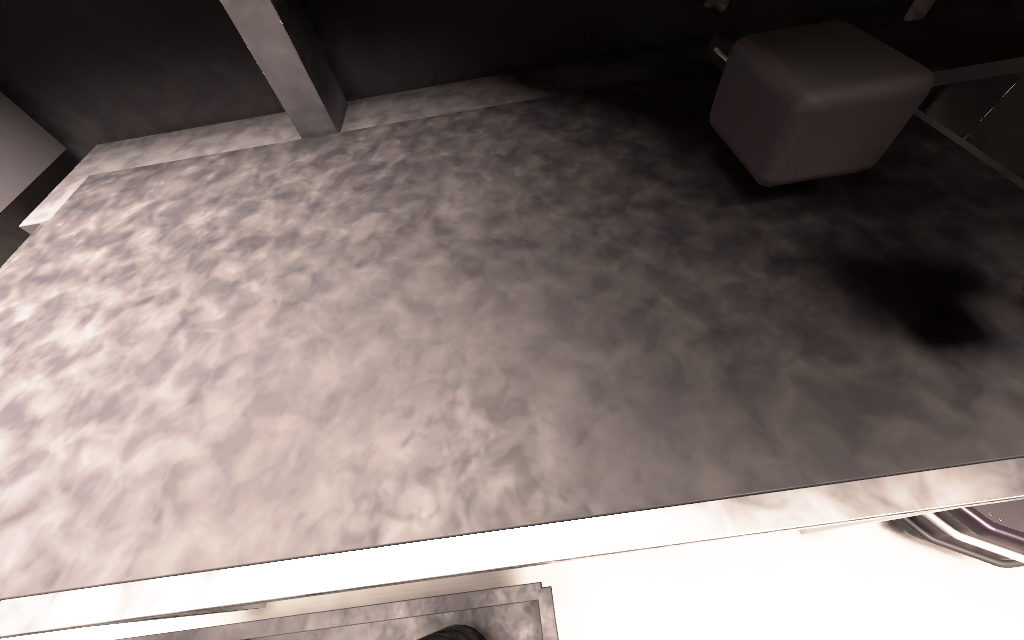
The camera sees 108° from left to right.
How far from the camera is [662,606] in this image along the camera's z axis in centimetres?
96.6

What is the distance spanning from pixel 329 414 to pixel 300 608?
1.009m

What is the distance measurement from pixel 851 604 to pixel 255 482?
1344mm

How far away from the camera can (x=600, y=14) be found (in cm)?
82.0

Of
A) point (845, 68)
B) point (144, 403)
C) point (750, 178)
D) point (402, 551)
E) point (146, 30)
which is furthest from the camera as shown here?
point (146, 30)

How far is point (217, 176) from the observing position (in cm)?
75.9

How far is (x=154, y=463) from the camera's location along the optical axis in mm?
422

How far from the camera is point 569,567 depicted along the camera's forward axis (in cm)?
103.5

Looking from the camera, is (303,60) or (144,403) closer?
(144,403)

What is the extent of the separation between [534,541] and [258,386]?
0.376 metres

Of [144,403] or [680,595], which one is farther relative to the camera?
[680,595]

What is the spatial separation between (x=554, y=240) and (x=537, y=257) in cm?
4.1

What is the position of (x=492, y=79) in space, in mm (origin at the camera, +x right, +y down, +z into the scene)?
(-46, -568, 885)

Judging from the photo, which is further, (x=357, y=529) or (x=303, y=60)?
(x=303, y=60)

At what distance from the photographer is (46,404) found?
0.485m

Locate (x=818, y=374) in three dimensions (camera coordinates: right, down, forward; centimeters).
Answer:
(32.4, 5.8, 39.6)

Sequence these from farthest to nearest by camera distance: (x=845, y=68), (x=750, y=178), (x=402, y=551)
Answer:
1. (x=750, y=178)
2. (x=845, y=68)
3. (x=402, y=551)

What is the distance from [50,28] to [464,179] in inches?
35.21

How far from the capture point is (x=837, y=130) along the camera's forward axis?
16.48 inches

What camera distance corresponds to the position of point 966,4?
834 mm

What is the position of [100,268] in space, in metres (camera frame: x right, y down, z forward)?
(-0.695, -0.087, 0.632)

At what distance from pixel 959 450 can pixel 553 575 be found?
0.948m

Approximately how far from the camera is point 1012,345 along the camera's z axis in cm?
39.0
